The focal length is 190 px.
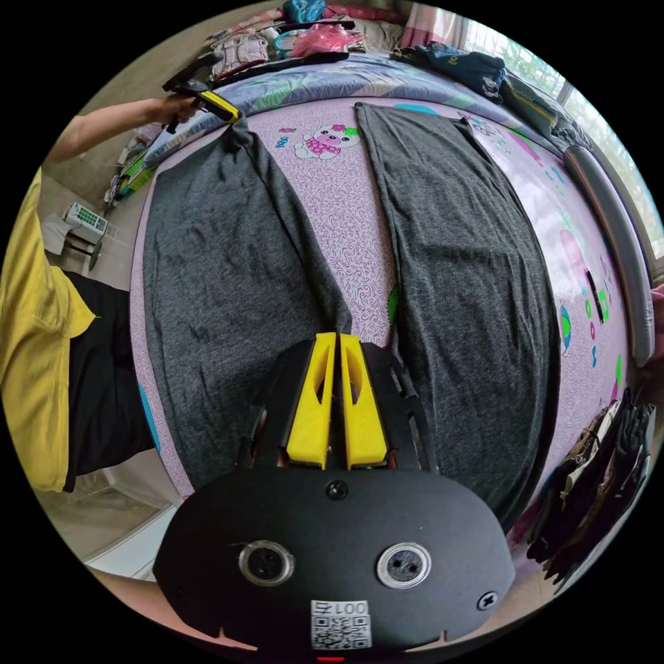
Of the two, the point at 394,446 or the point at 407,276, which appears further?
the point at 407,276

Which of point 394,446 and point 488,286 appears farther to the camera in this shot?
point 488,286

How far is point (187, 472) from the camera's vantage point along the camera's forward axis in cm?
19.7

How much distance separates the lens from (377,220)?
0.733ft

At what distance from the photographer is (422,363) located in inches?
7.63

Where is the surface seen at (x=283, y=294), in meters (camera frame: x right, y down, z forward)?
(-0.057, -0.048, 0.212)

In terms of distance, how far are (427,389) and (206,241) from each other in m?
0.34

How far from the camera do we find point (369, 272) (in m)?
0.22

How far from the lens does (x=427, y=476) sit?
4.6 cm

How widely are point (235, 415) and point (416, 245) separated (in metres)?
0.30

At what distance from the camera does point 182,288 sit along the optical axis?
22.0cm

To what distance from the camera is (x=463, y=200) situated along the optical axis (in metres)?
0.22

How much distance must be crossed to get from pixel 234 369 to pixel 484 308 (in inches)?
12.49

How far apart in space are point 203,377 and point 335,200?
29.3cm

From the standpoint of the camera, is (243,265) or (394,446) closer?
(394,446)

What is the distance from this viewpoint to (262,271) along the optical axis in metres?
0.21

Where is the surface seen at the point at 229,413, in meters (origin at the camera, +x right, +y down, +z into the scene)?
(-0.127, 0.092, 0.207)

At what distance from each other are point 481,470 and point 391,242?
32.8cm

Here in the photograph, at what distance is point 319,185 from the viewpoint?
23.4 centimetres

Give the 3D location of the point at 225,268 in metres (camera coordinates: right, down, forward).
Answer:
(-0.140, -0.089, 0.219)

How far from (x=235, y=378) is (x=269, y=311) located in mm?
89
